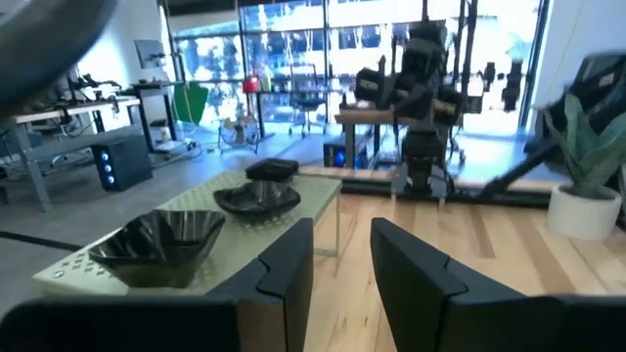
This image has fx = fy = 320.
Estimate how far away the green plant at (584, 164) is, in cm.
55.7
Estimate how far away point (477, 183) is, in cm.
77.0
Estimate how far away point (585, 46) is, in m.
3.21
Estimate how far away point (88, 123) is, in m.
3.71
